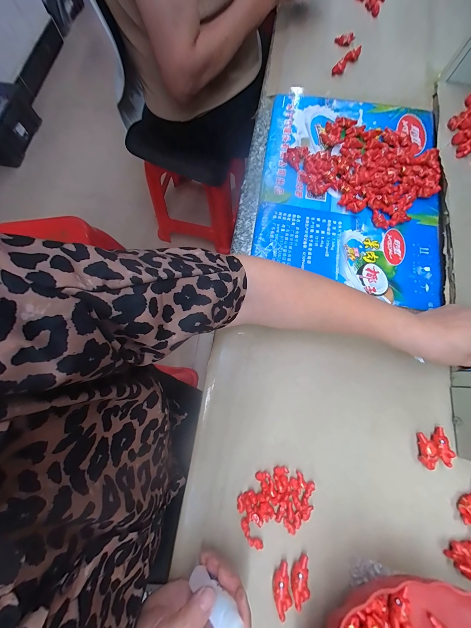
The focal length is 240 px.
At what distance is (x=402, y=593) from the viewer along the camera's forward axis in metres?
0.26

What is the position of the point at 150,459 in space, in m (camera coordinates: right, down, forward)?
(-0.086, 0.146, 0.242)

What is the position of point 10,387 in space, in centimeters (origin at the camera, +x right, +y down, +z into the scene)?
(-10.4, 3.4, 11.1)

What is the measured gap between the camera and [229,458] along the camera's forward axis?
307 millimetres

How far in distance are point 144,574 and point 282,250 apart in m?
0.41

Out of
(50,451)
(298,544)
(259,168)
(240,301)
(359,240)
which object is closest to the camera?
(50,451)

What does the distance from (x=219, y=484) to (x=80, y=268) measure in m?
0.29

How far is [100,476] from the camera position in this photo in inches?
7.31

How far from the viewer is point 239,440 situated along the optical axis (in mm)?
314

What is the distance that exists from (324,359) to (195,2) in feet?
2.17

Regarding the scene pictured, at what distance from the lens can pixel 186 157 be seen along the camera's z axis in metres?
0.73

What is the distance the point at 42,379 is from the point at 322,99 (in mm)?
612

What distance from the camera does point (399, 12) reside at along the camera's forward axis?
1.725ft

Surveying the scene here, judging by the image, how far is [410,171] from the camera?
0.40 metres

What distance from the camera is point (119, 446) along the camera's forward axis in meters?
0.21

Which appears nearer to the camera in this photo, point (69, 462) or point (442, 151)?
point (69, 462)

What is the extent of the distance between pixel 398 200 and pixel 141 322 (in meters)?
0.44

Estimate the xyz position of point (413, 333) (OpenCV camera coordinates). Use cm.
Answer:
(19.5, 2.2, 26.4)

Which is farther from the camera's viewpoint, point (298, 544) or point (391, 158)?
point (391, 158)

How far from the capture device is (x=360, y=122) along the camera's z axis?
441 mm

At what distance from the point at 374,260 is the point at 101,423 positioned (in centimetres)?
40.8

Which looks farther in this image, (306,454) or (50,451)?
(306,454)

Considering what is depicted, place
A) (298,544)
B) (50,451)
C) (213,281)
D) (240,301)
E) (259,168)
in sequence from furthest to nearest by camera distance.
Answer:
(259,168), (298,544), (240,301), (213,281), (50,451)
